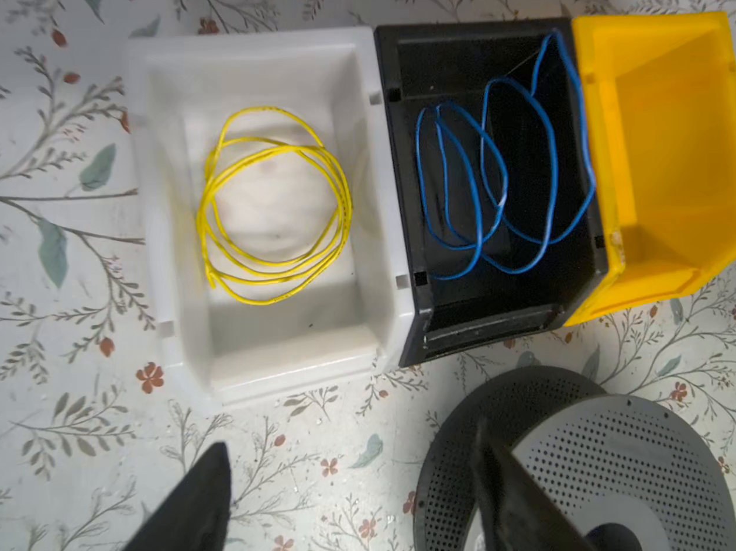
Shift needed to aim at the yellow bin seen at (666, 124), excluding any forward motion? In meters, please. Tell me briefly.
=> That's 0.24 m right and 0.03 m up.
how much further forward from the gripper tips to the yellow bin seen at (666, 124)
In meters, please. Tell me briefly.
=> Roughly 0.23 m.
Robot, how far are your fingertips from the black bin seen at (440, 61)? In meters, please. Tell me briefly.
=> Close to 0.21 m.
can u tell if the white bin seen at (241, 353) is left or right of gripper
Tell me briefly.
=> Pretty sure it's left.
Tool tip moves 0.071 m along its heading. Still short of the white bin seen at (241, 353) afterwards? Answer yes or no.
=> Yes.
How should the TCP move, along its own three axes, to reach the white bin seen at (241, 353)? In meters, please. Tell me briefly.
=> Shift 0.07 m left, 0.09 m down and 0.13 m forward.
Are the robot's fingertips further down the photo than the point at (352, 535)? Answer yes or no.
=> No.
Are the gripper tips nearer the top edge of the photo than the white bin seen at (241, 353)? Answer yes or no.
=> No.
